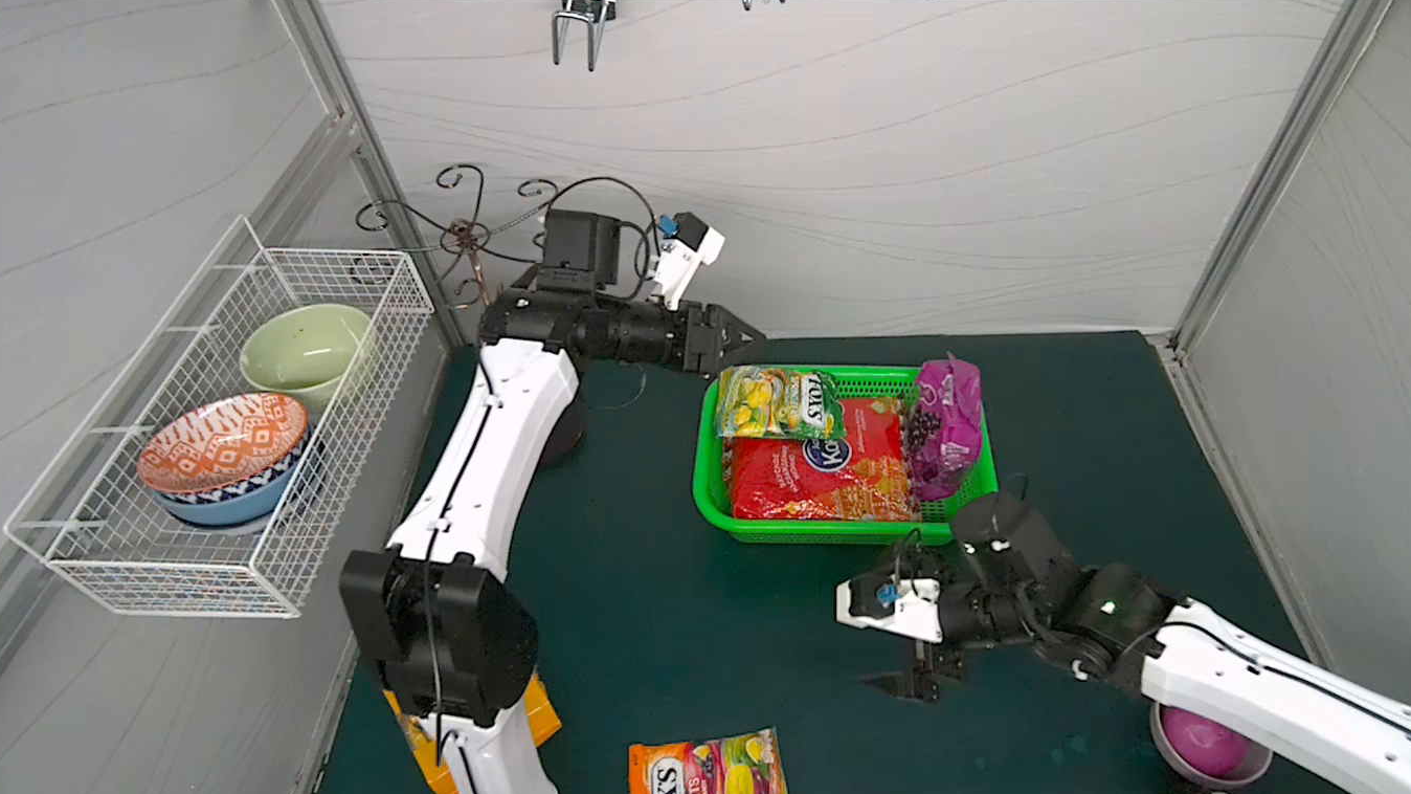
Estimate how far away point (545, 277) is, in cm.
64.7
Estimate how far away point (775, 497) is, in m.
0.94
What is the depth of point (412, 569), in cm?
49.2
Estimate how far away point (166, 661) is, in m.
0.68
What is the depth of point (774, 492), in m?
0.95
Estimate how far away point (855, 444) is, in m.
0.99
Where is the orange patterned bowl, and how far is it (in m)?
(209, 443), 0.642 m
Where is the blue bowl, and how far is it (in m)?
(249, 497), 0.582 m
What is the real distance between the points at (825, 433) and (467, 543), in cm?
56.0
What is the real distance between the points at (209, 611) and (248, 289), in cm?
32.0
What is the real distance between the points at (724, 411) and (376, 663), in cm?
56.5
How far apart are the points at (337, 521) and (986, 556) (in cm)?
54.2
